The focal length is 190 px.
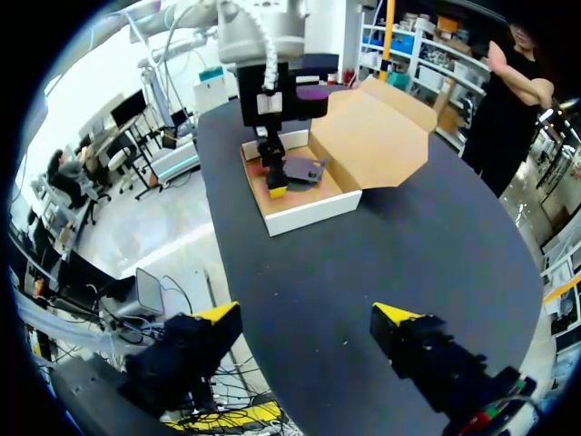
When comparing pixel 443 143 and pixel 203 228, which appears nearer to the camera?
pixel 443 143

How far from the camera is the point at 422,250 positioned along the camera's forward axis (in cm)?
25.7

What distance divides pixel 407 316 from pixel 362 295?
0.153 m

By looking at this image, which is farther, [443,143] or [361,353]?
[443,143]

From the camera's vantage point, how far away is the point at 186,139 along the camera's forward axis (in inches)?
50.44

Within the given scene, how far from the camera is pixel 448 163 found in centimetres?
39.2

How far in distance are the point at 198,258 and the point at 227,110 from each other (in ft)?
2.901

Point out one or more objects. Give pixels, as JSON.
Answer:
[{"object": "box", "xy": [304, 204]}]

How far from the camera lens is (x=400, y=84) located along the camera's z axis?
177.5 cm

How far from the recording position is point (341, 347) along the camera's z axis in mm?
192

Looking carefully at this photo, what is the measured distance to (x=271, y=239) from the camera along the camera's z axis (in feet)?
0.880

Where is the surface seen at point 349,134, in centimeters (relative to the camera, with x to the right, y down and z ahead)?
(7.9, -16.7, 28.6)

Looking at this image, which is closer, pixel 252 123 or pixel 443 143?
pixel 252 123

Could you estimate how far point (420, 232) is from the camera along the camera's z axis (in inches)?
10.77

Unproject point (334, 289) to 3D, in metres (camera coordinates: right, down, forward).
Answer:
(0.039, 0.070, 0.230)

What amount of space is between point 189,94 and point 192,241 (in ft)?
8.614

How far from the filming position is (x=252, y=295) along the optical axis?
22.6cm

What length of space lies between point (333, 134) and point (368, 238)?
0.635 feet
